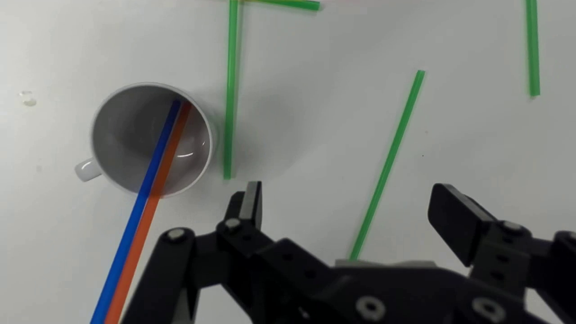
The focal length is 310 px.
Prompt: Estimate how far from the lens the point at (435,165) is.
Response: 36.1 cm

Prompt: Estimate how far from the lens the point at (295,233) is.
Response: 36.7 cm

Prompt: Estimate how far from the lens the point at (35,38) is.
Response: 30.4 cm

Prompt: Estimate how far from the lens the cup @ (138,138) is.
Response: 29.6 cm

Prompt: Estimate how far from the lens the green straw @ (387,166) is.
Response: 35.7 cm

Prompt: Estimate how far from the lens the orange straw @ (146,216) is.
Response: 22.9 cm

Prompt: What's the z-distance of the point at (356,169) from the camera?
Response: 35.5 cm

